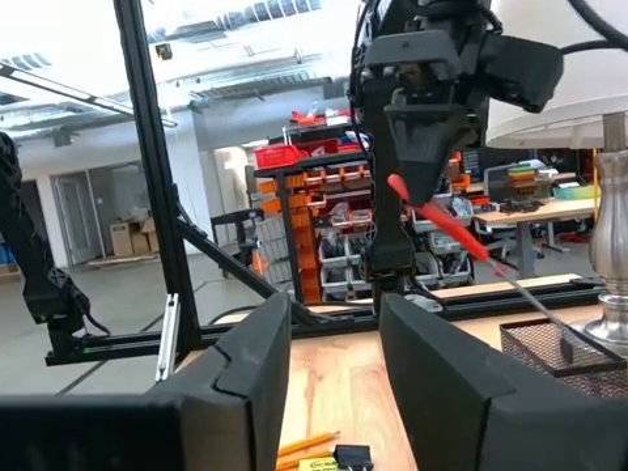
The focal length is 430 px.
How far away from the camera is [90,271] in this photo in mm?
5216

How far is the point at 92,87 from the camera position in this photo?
4.732 m

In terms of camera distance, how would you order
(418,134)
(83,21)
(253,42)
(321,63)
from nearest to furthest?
1. (418,134)
2. (83,21)
3. (253,42)
4. (321,63)

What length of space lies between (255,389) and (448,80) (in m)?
0.284

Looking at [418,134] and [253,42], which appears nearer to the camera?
[418,134]

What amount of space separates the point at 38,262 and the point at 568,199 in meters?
2.667

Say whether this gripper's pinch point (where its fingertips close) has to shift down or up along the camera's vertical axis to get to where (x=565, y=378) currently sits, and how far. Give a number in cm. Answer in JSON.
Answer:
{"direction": "down", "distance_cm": 8.7}

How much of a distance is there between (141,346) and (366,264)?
0.427 metres

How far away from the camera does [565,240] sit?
3677mm

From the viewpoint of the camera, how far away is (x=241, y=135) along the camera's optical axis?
17.601ft

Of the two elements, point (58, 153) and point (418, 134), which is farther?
point (58, 153)

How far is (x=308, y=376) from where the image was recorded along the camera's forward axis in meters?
0.580

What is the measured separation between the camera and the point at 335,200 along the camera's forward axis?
104.80 inches

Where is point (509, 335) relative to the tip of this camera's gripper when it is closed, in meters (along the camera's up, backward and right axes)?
(-0.074, -0.288, 0.176)

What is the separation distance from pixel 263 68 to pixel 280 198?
2996 millimetres

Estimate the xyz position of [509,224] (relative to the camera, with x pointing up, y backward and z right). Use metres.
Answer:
(0.059, -2.291, 1.041)

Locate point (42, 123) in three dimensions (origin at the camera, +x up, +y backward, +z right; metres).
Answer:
(1.440, -5.205, -3.495)

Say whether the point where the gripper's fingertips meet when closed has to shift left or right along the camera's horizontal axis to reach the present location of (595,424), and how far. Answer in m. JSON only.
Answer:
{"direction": "right", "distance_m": 0.021}

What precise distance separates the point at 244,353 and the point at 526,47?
1.127ft

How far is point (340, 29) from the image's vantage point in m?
4.432

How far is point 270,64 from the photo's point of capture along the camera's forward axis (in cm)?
494.8

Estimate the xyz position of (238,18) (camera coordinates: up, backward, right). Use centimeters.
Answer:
(202.8, -389.4, -70.8)

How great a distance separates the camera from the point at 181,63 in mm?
4635

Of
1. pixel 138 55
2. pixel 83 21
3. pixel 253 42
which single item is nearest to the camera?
pixel 138 55

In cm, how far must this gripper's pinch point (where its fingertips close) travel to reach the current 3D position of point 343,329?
62.7

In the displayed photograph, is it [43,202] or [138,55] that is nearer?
[138,55]

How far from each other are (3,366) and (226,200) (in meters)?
3.039
